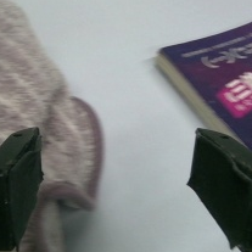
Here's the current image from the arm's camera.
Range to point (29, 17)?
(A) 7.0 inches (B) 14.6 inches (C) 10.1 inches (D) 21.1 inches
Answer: C
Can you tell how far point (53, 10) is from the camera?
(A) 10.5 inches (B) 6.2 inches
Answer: A
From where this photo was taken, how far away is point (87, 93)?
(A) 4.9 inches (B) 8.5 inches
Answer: B
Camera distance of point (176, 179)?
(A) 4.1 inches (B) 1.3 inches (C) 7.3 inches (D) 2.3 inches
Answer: C
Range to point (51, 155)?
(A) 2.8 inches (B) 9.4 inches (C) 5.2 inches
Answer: C
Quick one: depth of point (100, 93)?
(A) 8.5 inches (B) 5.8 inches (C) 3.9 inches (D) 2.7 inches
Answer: A
